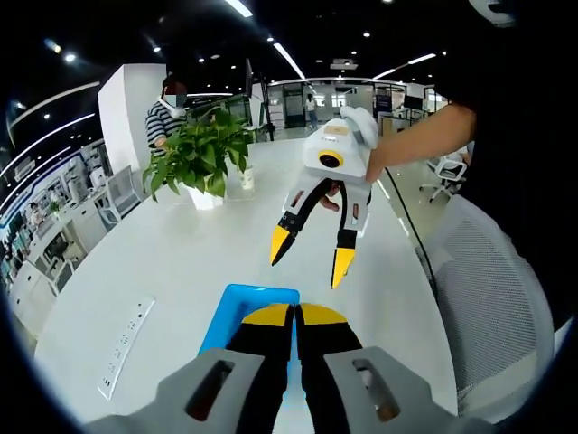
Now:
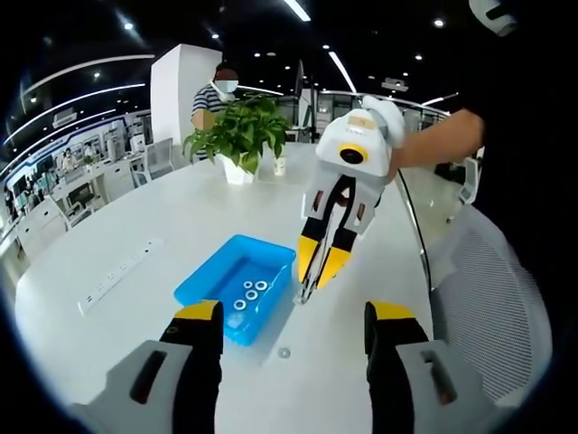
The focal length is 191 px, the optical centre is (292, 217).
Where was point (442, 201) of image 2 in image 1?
[410, 169]
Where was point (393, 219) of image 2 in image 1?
[378, 212]
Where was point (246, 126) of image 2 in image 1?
[204, 148]
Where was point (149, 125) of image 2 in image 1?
[105, 154]
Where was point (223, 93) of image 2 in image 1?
[174, 109]
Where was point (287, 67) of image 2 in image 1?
[233, 66]
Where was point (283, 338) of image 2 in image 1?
hidden
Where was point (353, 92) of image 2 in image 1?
[302, 79]
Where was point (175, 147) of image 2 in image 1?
[135, 174]
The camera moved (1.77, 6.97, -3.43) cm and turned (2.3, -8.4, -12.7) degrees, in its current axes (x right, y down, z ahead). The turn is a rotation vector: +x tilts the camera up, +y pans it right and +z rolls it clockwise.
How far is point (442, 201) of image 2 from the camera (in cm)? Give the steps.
Match in image 1: (410, 169)
Lens distortion: too large to triangulate
Estimated depth ≈ 253.5 cm
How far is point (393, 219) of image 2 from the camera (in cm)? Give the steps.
Match in image 1: (378, 212)
Lens distortion: too large to triangulate
Estimated depth ≈ 49.7 cm
